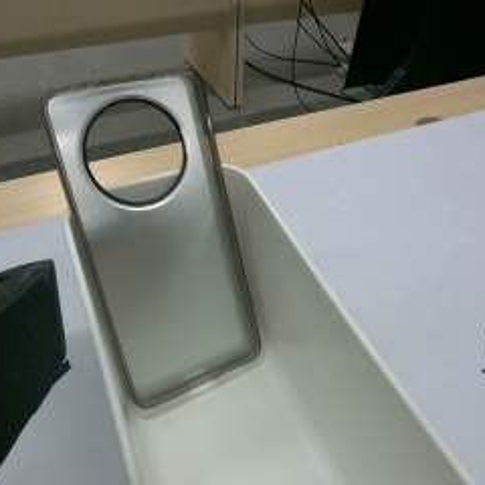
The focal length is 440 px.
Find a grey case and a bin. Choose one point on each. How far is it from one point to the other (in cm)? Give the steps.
Grey case: pixel (156, 243), depth ≈ 22.9 cm
Bin: pixel (318, 304), depth ≈ 19.1 cm
Difference across the image ≈ 8.2 cm
Depth difference = 22.9 − 19.1 = 3.8 cm
Total distance = √(difference across the image² + depth difference²) = √(8.2² + 3.8²) = 9.0 cm
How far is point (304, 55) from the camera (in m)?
2.067
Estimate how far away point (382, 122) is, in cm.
51.5
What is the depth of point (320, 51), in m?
2.059
